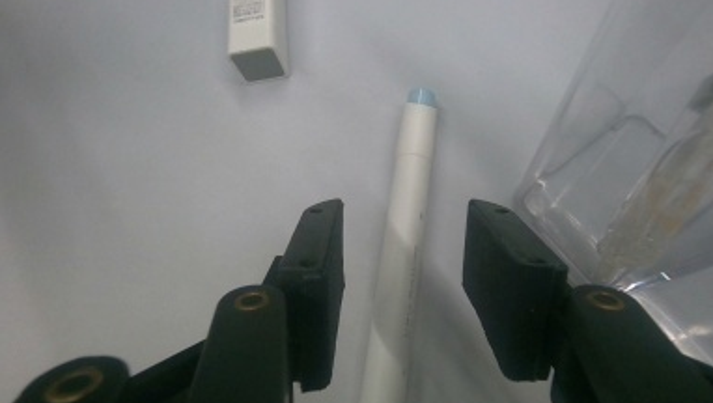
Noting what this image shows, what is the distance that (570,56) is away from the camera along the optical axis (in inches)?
6.18

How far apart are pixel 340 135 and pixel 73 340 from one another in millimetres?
119

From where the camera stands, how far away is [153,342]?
13.7 cm

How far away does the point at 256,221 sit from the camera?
14.8 cm

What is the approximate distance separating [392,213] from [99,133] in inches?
5.19

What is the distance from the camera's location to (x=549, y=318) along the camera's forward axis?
70 millimetres

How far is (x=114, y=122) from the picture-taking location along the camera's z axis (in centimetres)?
17.5

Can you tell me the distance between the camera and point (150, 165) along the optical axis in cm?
16.4

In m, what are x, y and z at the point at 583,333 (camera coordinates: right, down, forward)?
(0.034, 0.020, 0.060)

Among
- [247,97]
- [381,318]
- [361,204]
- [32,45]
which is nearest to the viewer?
[381,318]

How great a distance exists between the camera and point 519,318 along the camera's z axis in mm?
71

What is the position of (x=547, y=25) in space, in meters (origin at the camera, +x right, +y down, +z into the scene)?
(0.078, -0.072, 0.164)

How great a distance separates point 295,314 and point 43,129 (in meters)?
0.174

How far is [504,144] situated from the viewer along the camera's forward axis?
0.481ft

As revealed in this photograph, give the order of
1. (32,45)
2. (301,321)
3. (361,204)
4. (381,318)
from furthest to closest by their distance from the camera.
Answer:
(32,45) > (361,204) > (381,318) > (301,321)

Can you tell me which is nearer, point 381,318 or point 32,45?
point 381,318

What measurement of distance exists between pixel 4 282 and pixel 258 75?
12.4 centimetres

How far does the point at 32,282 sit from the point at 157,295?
5.1cm

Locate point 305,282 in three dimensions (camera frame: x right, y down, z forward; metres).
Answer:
(-0.009, 0.014, 0.069)

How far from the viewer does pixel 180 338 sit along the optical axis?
0.445 feet

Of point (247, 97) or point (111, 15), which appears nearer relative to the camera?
point (247, 97)

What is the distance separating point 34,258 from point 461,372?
0.527 ft

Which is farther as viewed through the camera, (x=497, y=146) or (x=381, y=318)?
(x=497, y=146)
